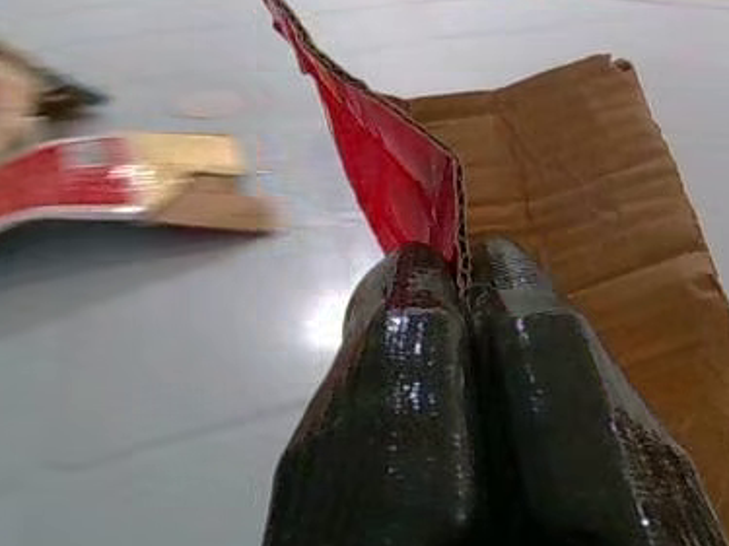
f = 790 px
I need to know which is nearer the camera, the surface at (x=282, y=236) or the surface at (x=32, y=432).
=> the surface at (x=32, y=432)
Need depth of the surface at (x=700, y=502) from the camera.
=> 2.5 inches
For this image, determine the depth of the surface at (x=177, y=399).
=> 10.2 inches
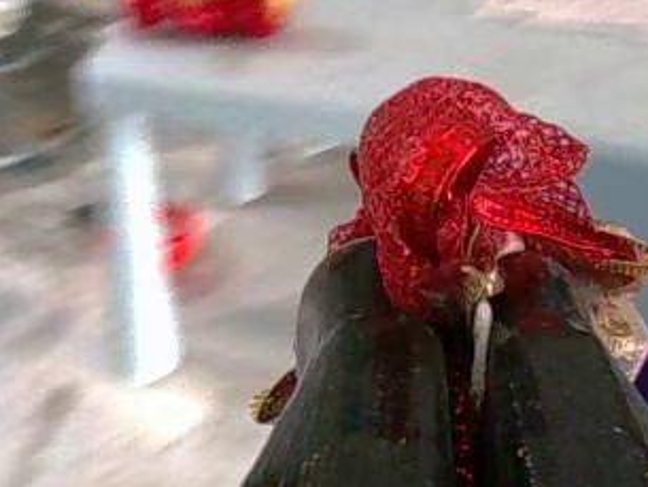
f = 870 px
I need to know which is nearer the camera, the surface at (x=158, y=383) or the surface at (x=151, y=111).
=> the surface at (x=151, y=111)
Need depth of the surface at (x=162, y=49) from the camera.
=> 37.4 inches
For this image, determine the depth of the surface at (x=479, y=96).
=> 3.7 inches
